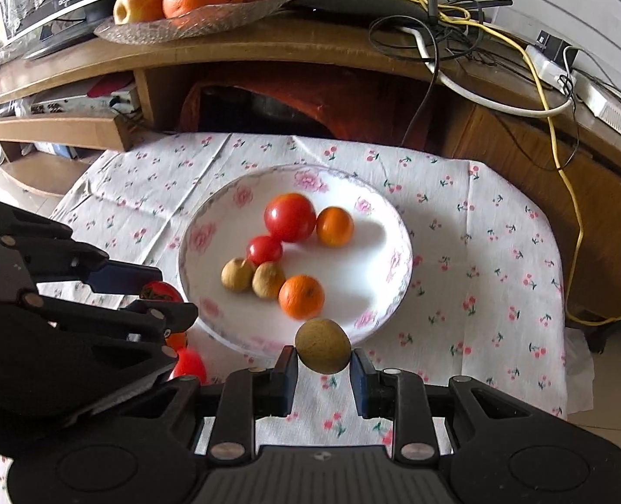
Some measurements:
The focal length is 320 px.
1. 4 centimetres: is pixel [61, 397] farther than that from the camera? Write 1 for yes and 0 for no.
1
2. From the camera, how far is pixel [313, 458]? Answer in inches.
It's roughly 2 inches from the lens.
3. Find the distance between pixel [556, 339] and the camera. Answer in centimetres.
Looks like 22 centimetres.
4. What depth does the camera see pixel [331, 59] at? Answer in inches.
I'd say 11 inches.
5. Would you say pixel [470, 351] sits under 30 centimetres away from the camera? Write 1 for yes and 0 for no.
1
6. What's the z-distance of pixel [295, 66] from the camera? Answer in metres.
Estimated at 0.41 metres.
